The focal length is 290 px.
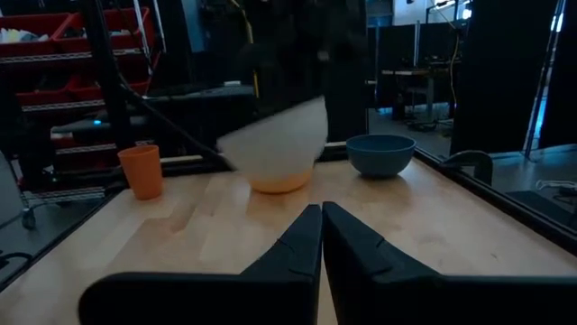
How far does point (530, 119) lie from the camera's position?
3298 millimetres

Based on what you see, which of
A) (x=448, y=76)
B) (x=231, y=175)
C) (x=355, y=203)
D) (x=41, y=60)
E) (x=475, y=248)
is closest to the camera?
(x=475, y=248)

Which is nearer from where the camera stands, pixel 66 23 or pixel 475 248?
pixel 475 248

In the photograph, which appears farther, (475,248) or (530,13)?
(530,13)

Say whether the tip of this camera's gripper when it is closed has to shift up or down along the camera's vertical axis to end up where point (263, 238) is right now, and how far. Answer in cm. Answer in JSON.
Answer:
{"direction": "down", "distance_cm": 9.5}

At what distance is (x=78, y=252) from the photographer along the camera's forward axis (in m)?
0.454

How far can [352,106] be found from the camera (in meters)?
3.054

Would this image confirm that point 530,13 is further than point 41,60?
Yes

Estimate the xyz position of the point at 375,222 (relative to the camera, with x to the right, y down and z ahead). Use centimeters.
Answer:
(13.4, 9.2, 46.9)

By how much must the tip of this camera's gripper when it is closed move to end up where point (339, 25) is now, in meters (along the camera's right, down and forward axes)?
(0.053, -0.205, 0.280)

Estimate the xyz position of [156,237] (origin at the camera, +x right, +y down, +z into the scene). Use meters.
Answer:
(-0.222, 0.119, 0.476)

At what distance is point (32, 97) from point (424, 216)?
2.783 m

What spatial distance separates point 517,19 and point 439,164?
10.948 feet

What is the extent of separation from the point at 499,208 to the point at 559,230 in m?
0.097

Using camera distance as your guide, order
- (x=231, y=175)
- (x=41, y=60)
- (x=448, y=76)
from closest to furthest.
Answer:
(x=231, y=175) < (x=41, y=60) < (x=448, y=76)

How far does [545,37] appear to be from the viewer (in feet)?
9.810

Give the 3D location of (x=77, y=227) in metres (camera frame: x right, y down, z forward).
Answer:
(-0.396, 0.114, 0.535)

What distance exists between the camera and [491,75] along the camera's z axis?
310.1cm

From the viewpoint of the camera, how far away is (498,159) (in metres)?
3.420

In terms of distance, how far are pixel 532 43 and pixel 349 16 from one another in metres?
3.719

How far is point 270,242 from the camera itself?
43.9 centimetres

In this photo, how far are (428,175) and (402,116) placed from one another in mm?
5080

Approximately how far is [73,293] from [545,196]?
10.569 feet

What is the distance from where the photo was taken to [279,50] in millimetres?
400

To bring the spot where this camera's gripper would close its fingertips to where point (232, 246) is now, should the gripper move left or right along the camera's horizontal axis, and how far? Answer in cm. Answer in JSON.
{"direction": "left", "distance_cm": 10.0}

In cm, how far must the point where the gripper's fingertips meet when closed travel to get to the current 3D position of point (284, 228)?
37.4

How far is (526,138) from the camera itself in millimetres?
3392
